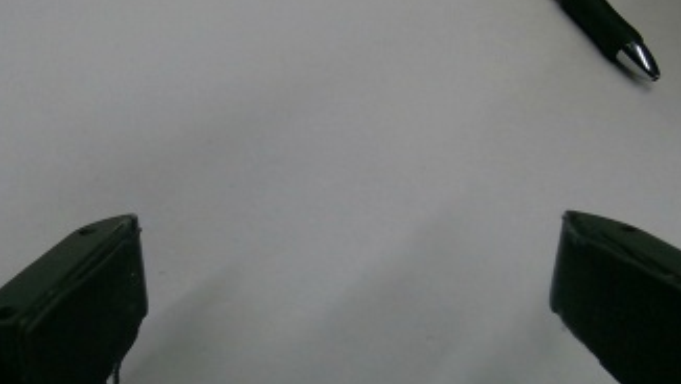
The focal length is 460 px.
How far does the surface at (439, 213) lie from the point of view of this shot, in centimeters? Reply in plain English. In camera coordinates, the surface at (439, 213) has a depth of 14.1 centimeters.
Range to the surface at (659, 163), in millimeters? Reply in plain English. The surface at (659, 163) appears at a camera distance of 162 millimeters.
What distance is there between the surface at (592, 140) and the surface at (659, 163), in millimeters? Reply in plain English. The straight-line distance between the surface at (592, 140) and the surface at (659, 163) is 22 millimeters.
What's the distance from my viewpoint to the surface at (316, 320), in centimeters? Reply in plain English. In this image, the depth of the surface at (316, 320) is roughly 11.8 centimeters.
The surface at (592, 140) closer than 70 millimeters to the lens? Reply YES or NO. NO
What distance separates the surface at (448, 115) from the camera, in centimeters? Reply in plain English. In this image, the depth of the surface at (448, 115) is roughly 16.4 centimeters.
